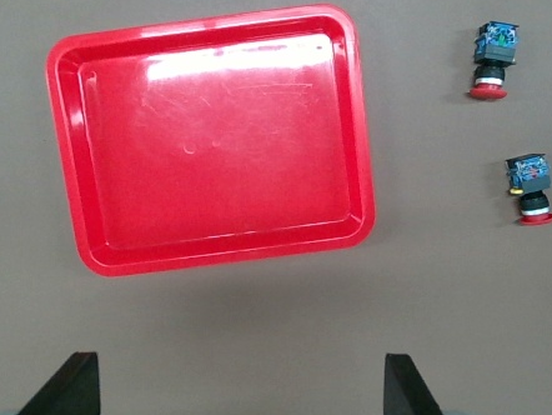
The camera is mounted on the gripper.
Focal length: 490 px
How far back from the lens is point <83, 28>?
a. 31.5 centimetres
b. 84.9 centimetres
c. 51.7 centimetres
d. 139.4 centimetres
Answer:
c
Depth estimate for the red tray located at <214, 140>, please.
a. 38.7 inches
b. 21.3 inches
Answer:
b
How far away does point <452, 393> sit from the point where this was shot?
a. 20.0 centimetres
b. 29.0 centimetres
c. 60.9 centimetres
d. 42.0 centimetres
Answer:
c
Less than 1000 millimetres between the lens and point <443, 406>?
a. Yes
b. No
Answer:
a
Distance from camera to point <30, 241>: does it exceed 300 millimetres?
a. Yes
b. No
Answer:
a
